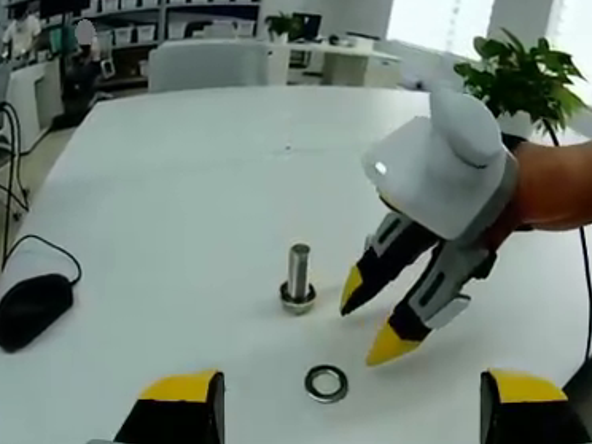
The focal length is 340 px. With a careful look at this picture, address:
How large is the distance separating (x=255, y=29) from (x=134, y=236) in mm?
4885

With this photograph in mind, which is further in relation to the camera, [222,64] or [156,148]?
[222,64]

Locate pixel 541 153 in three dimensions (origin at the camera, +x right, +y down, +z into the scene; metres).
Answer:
(0.158, -0.046, 0.174)

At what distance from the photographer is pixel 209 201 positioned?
479 mm

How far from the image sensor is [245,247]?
15.75 inches

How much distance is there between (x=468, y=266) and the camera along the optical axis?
19.3cm

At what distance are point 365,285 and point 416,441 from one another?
0.138 meters

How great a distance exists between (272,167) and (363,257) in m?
0.344

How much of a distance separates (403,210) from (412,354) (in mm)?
173

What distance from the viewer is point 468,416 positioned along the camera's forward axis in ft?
0.729

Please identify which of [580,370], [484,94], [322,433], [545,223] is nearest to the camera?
[545,223]

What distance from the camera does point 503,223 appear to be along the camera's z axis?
186 millimetres

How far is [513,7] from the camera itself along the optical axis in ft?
7.004

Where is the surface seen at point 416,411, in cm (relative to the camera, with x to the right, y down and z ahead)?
(9.4, 15.6, 23.1)

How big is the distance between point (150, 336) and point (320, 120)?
0.704 meters

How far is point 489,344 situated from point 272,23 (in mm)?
3438

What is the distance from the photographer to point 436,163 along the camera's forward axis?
6.19 inches

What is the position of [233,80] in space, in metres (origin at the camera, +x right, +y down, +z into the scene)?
(-0.234, -0.498, 1.108)

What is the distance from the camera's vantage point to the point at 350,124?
0.833 m

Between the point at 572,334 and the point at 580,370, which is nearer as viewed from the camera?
the point at 580,370

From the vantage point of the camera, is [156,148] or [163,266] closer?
[163,266]

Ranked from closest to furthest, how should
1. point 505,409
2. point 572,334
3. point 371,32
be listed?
1. point 505,409
2. point 572,334
3. point 371,32

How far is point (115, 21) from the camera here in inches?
139.59
